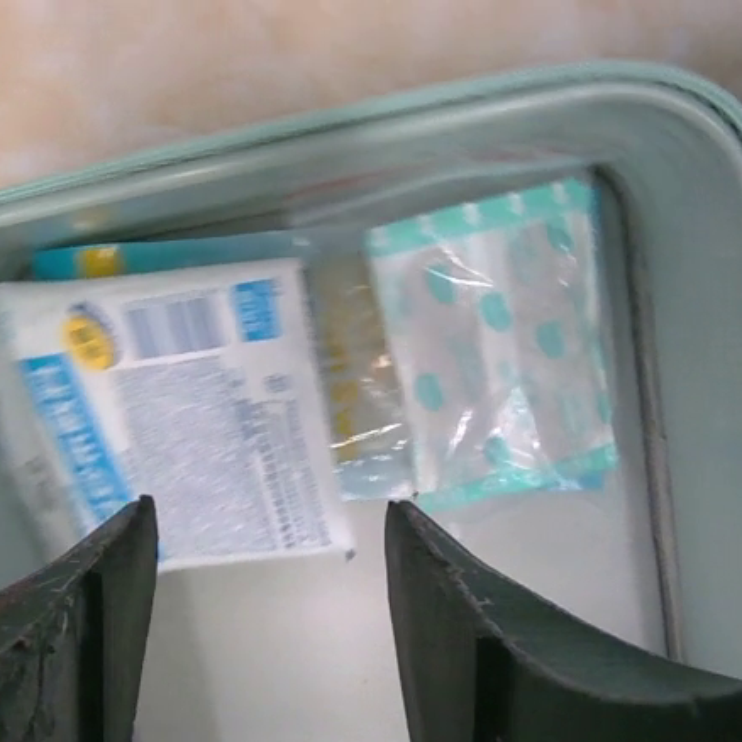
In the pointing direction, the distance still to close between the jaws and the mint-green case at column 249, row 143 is 70 mm.
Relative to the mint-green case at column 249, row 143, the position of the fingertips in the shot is lower.
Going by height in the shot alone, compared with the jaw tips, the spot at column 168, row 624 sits lower.
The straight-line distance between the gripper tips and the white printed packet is 72 mm.
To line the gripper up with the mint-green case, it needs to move 5 mm to the left.
